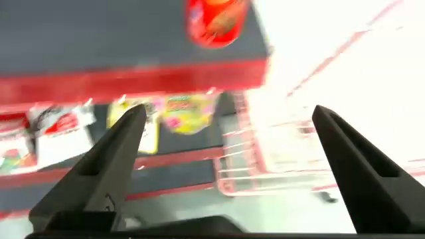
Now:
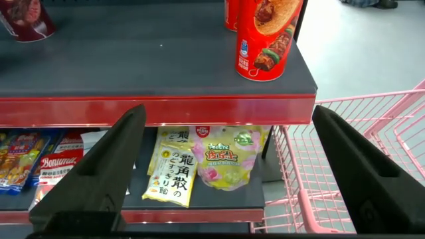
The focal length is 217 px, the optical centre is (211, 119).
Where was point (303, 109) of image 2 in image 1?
[257, 72]
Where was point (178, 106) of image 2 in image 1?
[132, 80]
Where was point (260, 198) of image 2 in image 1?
[219, 138]
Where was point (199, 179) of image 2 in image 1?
[162, 127]
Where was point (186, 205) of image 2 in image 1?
[154, 151]
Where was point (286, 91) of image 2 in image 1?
[241, 57]
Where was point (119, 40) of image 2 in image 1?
out of view
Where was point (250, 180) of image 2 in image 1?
[209, 123]
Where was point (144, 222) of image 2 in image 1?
hidden
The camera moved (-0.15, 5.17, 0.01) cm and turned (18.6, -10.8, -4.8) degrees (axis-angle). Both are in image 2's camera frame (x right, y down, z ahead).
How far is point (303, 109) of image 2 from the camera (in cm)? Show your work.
In image 1: (257, 72)
Lens distortion: small
Corrected for the turn = (257, 72) rotated by (-18.6, 10.8, 4.8) degrees = (302, 149)
Disparity in y = 149 - 109 = 40 px
Pixels from centre = 149 - 119 = 30 px
Depth = (focal length * move down - pixels from centre * move ahead) / disparity = (217 * 5.17 - 30 * 0.01) / 40 = (1121.89 - 0.3) / 40 = 1121.59 / 40 = 28.0 cm
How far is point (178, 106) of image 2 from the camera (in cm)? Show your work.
In image 1: (132, 80)
Lens distortion: small
Corrected for the turn = (132, 80) rotated by (-18.6, 10.8, 4.8) degrees = (177, 147)
Disparity in y = 147 - 106 = 41 px
Pixels from centre = 147 - 119 = 28 px
Depth = (focal length * move down - pixels from centre * move ahead) / disparity = (217 * 5.17 - 28 * 0.01) / 41 = (1121.89 - 0.28) / 41 = 1121.61 / 41 = 27.4 cm
